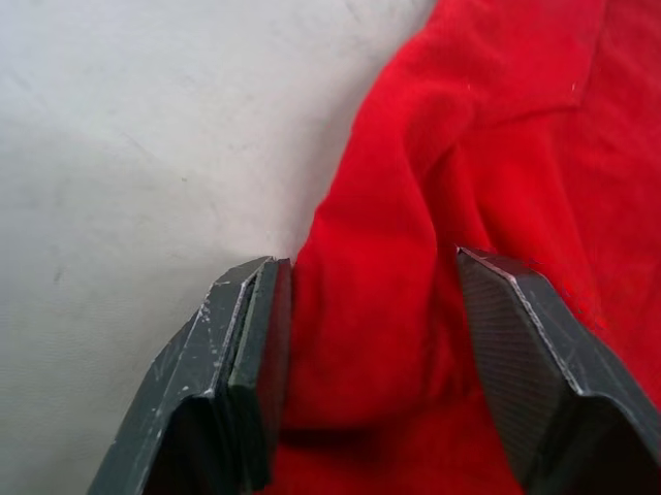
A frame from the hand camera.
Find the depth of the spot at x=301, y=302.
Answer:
Close to 8.5 centimetres.
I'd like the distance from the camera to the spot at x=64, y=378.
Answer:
That's 7.7 centimetres.
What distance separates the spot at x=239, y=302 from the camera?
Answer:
Depth: 6.8 centimetres.
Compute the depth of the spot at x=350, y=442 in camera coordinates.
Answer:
Roughly 8.5 centimetres.
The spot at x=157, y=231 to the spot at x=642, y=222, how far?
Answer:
My estimate is 13.7 centimetres.
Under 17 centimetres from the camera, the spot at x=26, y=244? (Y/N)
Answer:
Y
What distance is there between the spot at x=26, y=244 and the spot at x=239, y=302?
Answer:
Looks like 4.7 centimetres.
